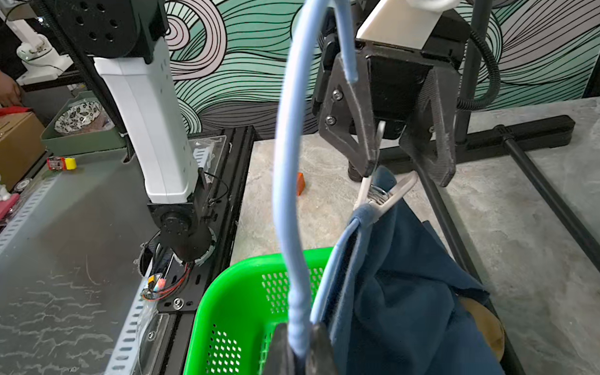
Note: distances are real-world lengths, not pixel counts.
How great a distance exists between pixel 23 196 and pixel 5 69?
0.791 metres

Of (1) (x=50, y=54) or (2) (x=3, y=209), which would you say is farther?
(1) (x=50, y=54)

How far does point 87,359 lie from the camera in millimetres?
488

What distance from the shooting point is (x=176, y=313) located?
50.6cm

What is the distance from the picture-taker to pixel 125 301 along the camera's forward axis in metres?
0.537

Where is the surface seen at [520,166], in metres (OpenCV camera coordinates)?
(0.380, -0.037, 0.570)

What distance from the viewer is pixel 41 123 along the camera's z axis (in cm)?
114.3

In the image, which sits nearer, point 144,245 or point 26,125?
point 144,245

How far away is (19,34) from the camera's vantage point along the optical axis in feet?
3.661

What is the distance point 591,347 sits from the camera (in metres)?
0.395

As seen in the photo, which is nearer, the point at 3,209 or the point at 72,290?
the point at 72,290

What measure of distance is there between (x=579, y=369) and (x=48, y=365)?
2.222ft

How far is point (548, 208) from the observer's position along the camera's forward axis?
51.2 cm

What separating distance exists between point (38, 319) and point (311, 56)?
67.6 centimetres

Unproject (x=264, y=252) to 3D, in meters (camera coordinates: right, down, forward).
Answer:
(-0.057, 0.096, 0.553)

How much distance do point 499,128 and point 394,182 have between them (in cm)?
47.5

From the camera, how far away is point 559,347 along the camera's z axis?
1.315 feet
